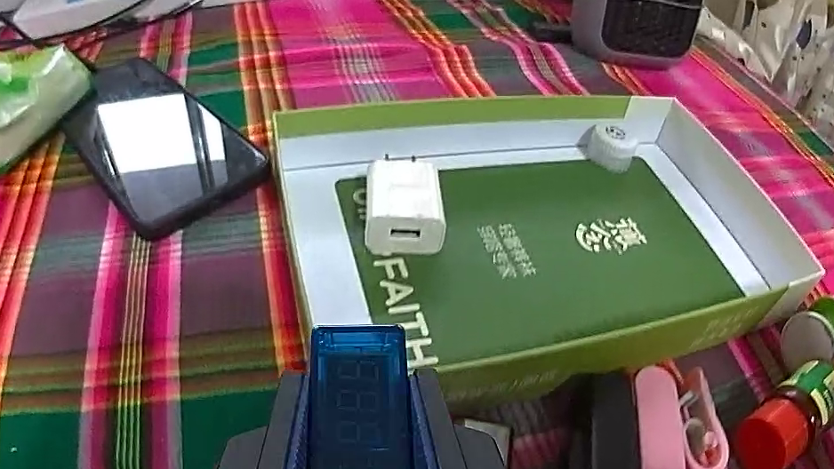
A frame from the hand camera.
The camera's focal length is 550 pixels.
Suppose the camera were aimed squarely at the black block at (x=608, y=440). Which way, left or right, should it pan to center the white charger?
Left.
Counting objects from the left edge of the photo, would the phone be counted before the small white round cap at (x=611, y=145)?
Yes.
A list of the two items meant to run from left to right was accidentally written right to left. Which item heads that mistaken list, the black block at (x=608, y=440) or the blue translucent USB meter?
The black block.
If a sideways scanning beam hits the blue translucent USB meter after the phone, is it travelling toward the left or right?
Right.
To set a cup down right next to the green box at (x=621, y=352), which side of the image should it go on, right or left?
Right.
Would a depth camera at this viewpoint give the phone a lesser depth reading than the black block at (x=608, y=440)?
No.
